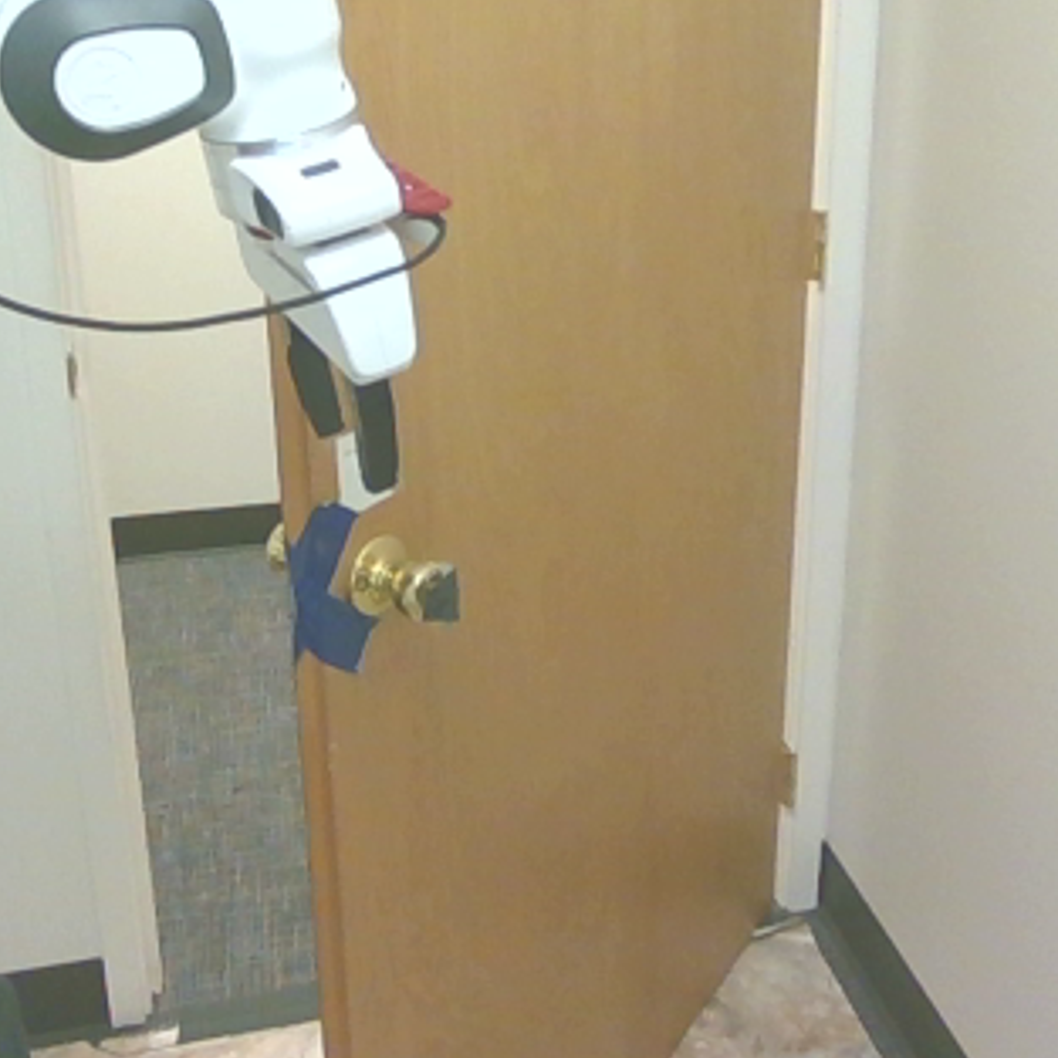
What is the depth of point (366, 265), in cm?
67.5
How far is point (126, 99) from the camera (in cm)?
62.9
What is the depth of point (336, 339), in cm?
70.5
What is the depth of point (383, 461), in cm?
77.2
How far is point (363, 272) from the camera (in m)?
0.675
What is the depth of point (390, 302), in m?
0.684
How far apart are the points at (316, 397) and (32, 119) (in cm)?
27.1
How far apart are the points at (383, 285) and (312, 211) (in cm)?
5.3
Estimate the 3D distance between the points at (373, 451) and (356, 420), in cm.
2.5
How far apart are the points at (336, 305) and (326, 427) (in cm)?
19.5
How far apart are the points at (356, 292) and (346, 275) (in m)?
0.010
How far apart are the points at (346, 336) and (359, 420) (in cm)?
8.3
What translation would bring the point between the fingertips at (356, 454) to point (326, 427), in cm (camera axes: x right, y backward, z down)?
-2.3, -2.9, -1.5
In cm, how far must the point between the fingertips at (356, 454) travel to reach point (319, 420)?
4.2
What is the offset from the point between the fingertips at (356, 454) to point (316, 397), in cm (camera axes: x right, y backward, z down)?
-2.8, -1.8, -3.5
